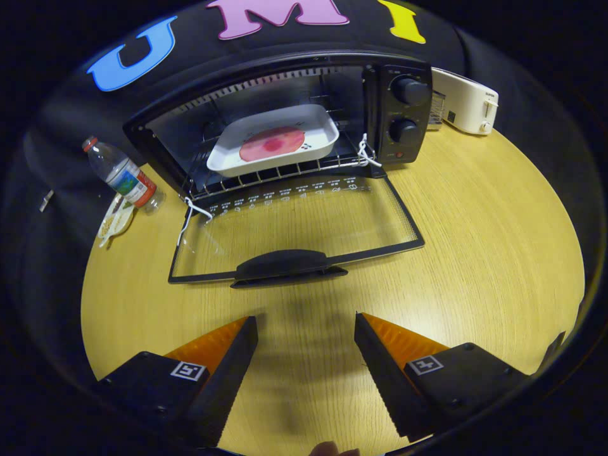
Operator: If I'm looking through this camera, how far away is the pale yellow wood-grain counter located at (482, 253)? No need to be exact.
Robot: 18 centimetres
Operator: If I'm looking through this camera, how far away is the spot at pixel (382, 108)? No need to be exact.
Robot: 17 centimetres
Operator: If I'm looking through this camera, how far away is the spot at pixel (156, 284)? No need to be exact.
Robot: 24 centimetres
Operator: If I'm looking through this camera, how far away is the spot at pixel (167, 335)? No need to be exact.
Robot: 20 centimetres
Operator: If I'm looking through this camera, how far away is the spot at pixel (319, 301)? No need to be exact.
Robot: 20 centimetres
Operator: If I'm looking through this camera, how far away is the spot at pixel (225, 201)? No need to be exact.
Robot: 28 centimetres
